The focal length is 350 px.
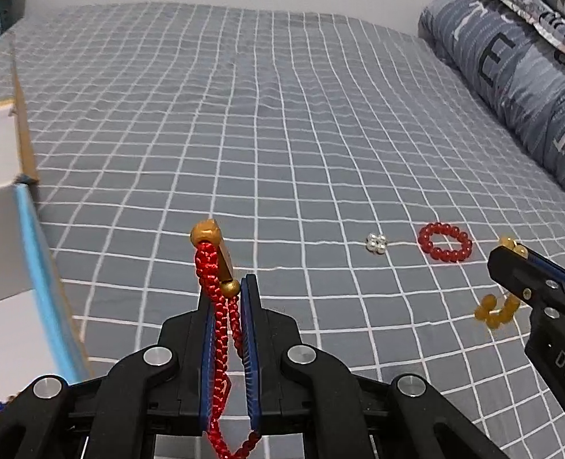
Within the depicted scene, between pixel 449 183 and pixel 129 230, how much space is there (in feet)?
1.584

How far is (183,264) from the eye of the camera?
0.328 meters

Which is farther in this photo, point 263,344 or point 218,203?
point 218,203

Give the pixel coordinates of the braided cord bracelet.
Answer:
(224, 333)

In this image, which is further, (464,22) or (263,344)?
(464,22)

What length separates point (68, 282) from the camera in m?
0.283

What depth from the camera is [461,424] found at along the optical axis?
5.9 cm

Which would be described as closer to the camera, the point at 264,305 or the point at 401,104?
the point at 264,305

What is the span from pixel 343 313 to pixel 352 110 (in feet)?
1.596

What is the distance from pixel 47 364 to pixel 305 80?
734 millimetres

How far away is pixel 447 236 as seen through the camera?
1.438ft

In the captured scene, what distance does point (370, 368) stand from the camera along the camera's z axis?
284 mm

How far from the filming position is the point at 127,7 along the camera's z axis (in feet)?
2.871

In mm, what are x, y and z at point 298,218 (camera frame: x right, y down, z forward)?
(18, -13, 412)

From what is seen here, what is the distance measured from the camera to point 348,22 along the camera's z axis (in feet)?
3.305

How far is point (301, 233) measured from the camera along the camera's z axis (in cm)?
39.2

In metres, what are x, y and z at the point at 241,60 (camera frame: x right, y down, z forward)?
(-0.089, -0.403, 0.775)

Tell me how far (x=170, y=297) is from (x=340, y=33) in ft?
3.167
